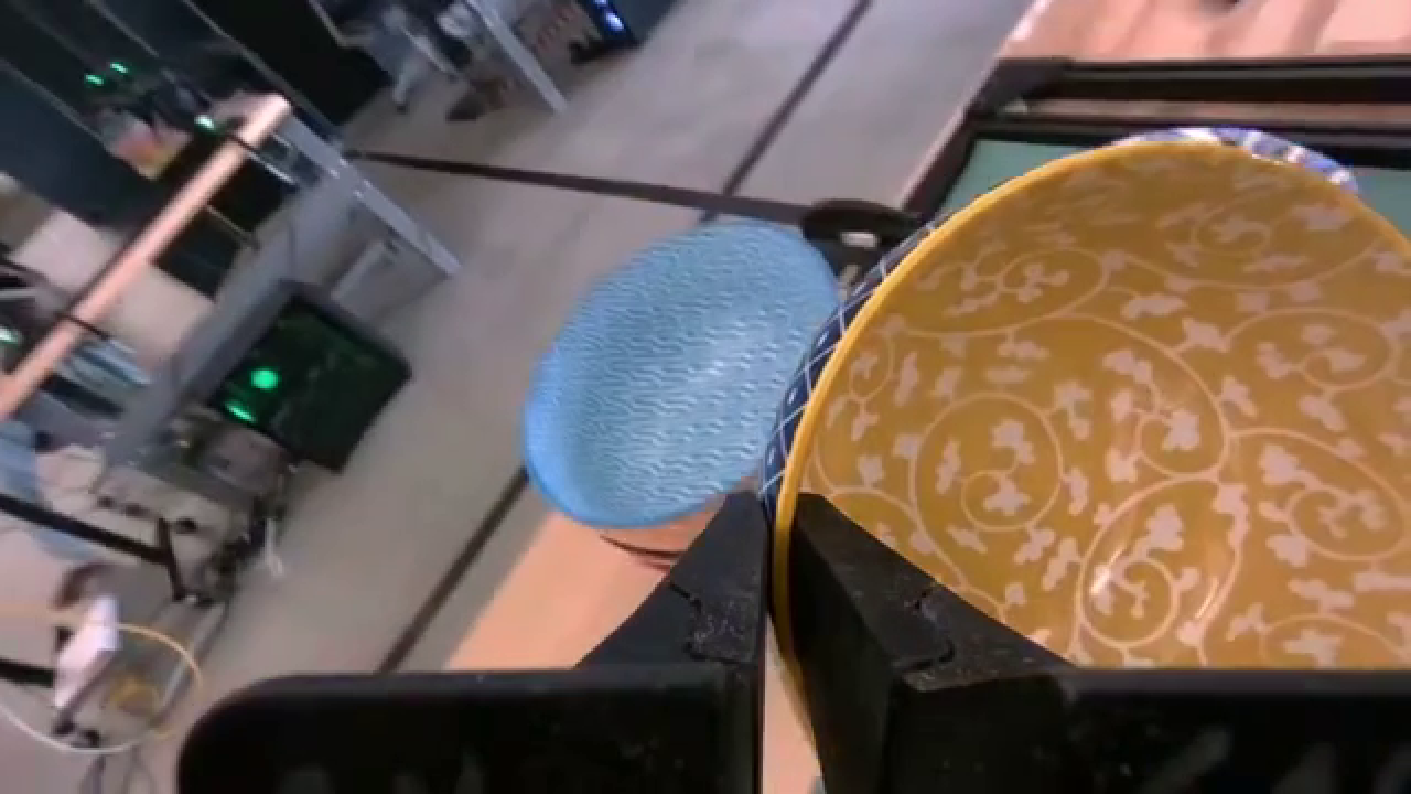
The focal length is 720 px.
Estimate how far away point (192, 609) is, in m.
2.573
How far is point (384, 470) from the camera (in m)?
2.491
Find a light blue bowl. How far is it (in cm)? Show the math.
Pixel: (677, 349)
Endpoints: (593, 523), (743, 223)
Apparent size = √((743 − 593)² + (523 − 223)²) = 335 px
True size ≈ 12.1 cm
Distance from the camera = focal length × true size ÷ apparent size = 720 × 12.1 ÷ 335 = 26.0 cm
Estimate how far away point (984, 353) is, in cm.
13.1
